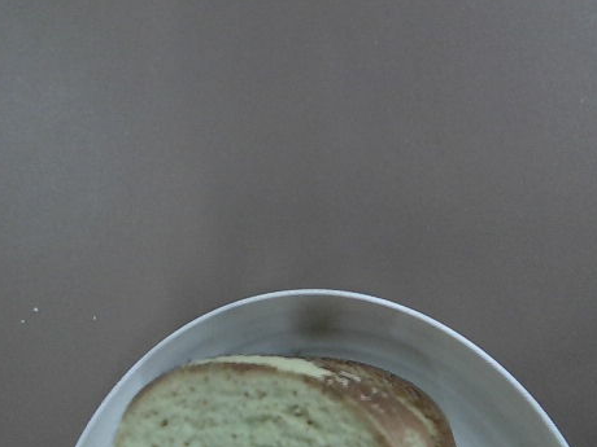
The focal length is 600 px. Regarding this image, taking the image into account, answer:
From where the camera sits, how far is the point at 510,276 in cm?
21.9

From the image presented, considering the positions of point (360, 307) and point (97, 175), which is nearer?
point (360, 307)

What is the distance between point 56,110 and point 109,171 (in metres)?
0.056

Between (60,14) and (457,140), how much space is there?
0.793 feet

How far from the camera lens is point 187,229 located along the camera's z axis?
11.02 inches

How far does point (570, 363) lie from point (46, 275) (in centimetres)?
24.3

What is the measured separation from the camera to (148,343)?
0.270 meters

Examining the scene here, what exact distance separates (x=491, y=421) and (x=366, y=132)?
0.129m

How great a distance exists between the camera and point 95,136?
12.51 inches

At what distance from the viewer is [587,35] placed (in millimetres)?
235

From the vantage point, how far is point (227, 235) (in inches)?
10.67

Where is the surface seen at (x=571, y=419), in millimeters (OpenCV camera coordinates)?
(94, 68, 198)

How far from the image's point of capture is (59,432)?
0.903ft

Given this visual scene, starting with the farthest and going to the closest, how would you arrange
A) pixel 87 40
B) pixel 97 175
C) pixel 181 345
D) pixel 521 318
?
pixel 87 40
pixel 97 175
pixel 181 345
pixel 521 318

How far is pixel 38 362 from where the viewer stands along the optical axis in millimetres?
291

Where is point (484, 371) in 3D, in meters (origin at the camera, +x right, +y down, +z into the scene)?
(0.062, 0.049, 0.194)

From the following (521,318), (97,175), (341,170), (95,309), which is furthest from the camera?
(97,175)

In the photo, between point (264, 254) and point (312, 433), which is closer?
point (312, 433)

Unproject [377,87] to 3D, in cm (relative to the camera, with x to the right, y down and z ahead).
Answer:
(3.4, -6.0, 26.4)

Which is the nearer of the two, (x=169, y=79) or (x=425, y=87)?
(x=425, y=87)

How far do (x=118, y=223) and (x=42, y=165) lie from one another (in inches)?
2.51

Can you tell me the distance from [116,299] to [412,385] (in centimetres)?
14.7

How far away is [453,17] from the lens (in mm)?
260
